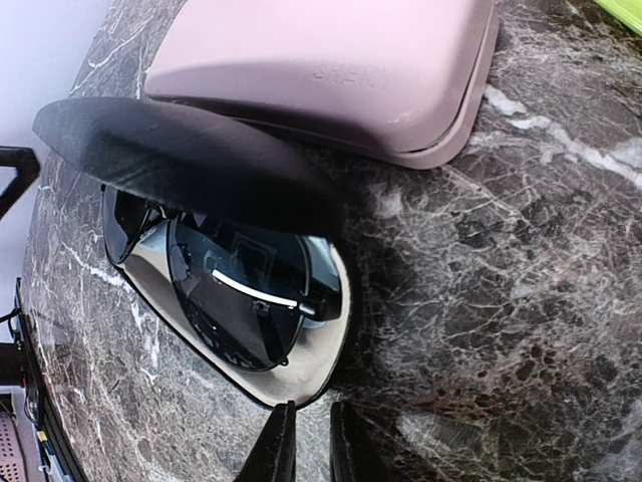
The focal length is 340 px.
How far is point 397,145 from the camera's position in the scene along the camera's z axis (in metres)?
0.08

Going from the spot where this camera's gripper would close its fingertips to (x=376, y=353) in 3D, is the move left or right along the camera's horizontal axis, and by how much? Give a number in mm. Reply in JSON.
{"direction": "right", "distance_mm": 19}

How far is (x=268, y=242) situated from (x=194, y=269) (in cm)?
3.0

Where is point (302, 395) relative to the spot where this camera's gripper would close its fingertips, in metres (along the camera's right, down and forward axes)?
(-0.003, -0.008, -0.001)

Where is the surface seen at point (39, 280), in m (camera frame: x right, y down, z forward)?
(-0.353, 0.050, 0.348)

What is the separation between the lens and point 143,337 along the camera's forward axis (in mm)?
171

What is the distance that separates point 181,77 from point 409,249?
118 mm

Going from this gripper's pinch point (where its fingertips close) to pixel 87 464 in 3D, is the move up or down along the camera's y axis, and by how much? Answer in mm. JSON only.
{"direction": "down", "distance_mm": 145}

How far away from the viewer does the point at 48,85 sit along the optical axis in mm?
419

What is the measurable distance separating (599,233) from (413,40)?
68mm

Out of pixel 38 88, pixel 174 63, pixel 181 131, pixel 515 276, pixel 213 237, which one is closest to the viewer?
pixel 181 131

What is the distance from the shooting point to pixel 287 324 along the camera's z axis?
9.3cm

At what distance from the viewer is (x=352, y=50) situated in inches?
3.15

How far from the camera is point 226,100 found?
10.9 centimetres

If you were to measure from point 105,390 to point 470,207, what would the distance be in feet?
0.80

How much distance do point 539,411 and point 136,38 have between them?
1.302ft

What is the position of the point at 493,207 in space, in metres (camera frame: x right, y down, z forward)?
(0.050, -0.009, 0.085)

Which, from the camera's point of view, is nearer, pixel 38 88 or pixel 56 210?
pixel 56 210

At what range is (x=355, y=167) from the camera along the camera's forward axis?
11.2 centimetres

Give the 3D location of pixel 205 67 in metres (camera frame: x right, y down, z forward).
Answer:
(-0.042, -0.068, 0.120)

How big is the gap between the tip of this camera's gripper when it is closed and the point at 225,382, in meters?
0.05

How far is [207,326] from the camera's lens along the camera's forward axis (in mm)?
105

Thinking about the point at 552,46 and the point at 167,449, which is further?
the point at 167,449

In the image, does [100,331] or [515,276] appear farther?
[100,331]

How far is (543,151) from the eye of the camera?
0.256 feet

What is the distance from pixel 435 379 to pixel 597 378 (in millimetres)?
46

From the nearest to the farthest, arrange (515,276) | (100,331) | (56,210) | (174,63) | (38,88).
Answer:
(515,276) < (174,63) < (100,331) < (56,210) < (38,88)
